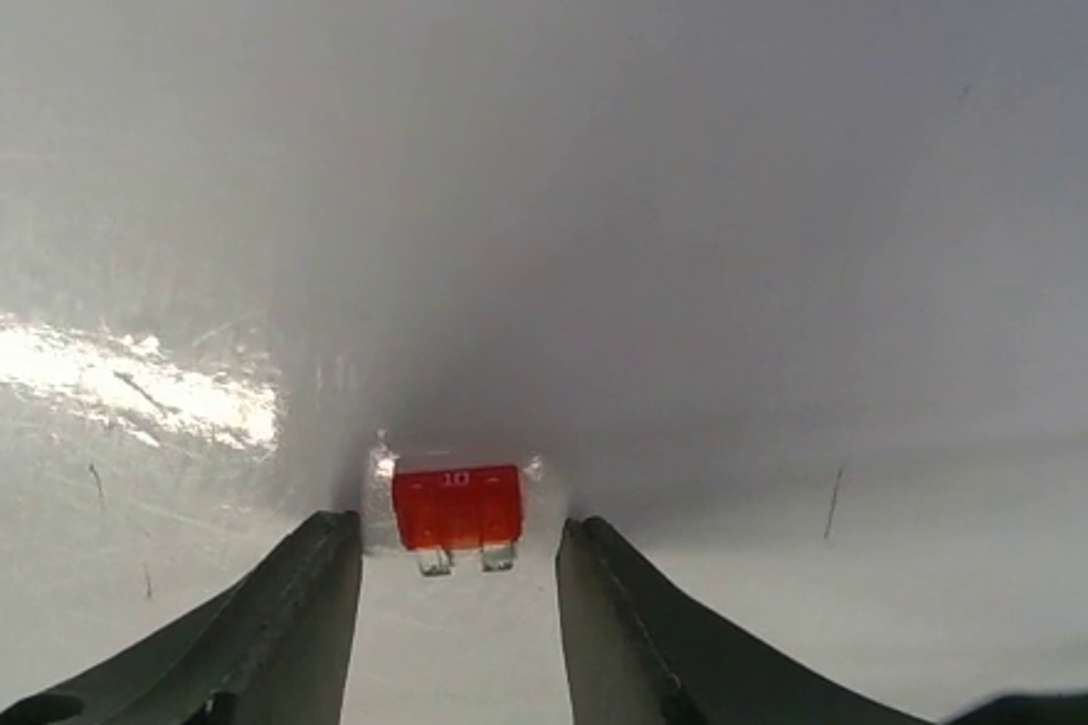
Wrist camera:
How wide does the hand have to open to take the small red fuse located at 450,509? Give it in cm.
1.3 cm.
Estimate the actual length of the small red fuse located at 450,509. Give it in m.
0.019 m.
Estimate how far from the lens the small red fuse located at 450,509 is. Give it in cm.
14.6 cm.
